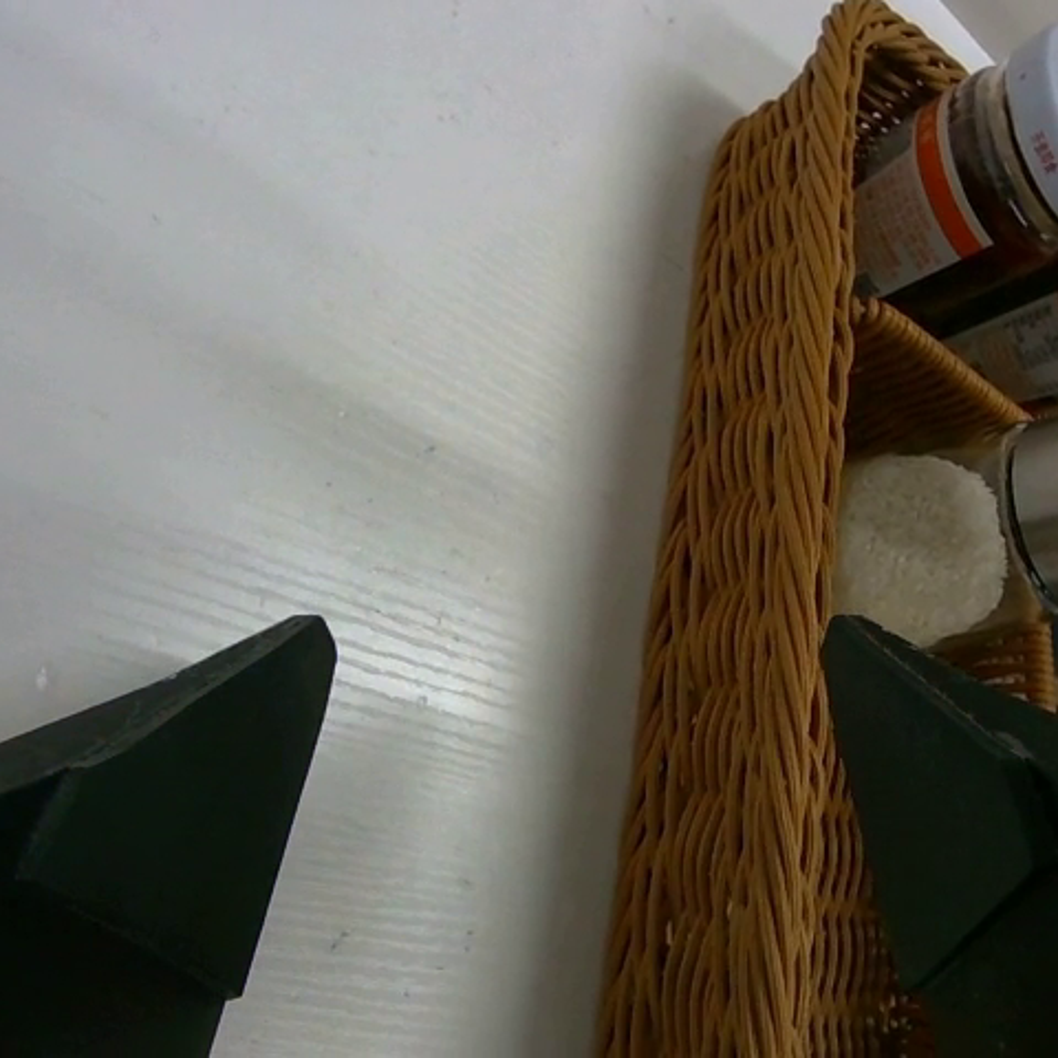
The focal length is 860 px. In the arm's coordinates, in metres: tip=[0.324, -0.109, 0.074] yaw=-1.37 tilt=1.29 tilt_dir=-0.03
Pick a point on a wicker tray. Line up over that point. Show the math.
Wicker tray: pixel (746, 948)
Spot straight below the gripper: (418, 683)
Error right in the picture ≈ 0.048 m
Error up in the picture ≈ -0.055 m
Picture right, in the arm's axes = (cos(yaw), sin(yaw)) = (cos(-1.37), sin(-1.37)) = (0.199, -0.980)
Picture up, in the arm's axes = (-sin(yaw), cos(yaw)) = (0.980, 0.199)
Move = error right × picture right + error up × picture up = 0.048 × (0.199, -0.980) + (-0.055) × (0.980, 0.199) = (-0.044, -0.058) m
New position = tip + move = (0.324, -0.109) + (-0.044, -0.058) = (0.280, -0.167) m
Length of the move = √((-0.044)² + (-0.058)²) = 0.073 m
Already lined up (within 0.02 m)? 0.073 ≥ 0.02, so no
